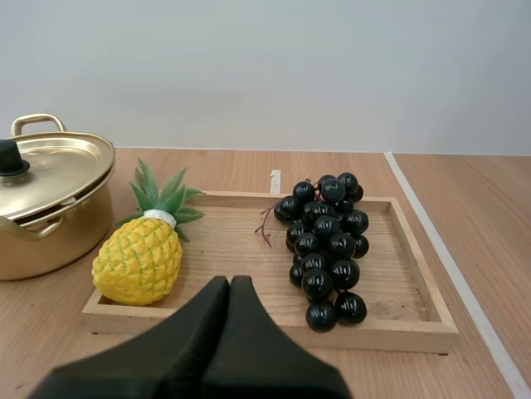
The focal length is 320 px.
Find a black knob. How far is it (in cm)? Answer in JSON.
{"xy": [13, 165], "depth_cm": 27.9}
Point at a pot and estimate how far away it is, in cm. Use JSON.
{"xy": [56, 207], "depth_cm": 25.1}
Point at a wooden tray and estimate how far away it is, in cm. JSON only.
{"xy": [408, 319], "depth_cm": 23.9}
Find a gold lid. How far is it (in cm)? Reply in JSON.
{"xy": [69, 161], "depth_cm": 30.8}
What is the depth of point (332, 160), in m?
0.46
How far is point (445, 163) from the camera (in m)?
0.45
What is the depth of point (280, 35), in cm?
39.2
